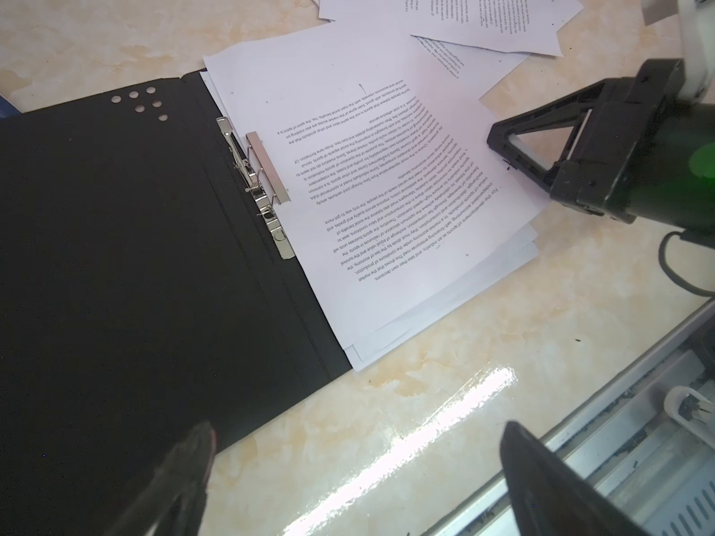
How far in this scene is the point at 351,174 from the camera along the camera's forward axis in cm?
28.8

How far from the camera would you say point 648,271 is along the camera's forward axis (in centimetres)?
31.3

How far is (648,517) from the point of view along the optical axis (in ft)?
0.814

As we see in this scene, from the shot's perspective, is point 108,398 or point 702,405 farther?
point 702,405

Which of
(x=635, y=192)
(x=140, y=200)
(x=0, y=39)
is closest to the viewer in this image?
(x=635, y=192)

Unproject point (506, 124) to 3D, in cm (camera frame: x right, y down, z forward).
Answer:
(11.3, -10.1, 22.8)

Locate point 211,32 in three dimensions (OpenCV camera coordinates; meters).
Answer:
(-0.153, -0.231, 0.313)

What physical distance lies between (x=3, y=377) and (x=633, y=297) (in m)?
0.533

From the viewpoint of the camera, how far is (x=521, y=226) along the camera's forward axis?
0.302 meters

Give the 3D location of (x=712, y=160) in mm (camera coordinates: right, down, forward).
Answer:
(162, -46, 139)

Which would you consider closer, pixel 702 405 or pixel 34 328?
pixel 34 328

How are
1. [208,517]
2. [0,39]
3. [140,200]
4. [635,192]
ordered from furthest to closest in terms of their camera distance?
1. [0,39]
2. [140,200]
3. [208,517]
4. [635,192]

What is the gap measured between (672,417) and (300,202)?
37.5 centimetres

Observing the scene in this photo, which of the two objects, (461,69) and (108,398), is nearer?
(108,398)

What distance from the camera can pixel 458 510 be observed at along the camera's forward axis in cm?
23.4

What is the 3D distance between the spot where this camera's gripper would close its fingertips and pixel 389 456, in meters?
0.170

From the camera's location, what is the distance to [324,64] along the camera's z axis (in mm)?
316

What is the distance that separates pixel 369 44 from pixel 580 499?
387 mm

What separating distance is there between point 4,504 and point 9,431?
0.042 meters

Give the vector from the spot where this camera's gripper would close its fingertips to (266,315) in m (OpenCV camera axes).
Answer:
(-0.074, -0.014, 0.152)

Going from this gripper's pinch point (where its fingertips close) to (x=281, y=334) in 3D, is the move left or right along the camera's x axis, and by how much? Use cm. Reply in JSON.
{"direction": "left", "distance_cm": 6.0}

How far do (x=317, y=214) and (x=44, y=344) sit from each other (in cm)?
22.1

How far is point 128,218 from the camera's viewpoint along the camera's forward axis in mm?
245

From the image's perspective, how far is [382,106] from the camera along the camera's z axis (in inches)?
12.36

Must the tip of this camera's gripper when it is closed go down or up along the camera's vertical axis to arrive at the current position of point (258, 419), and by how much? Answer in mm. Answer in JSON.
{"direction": "down", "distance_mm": 57}

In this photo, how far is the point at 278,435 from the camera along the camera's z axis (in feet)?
0.756

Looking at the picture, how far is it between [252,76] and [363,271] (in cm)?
21.4
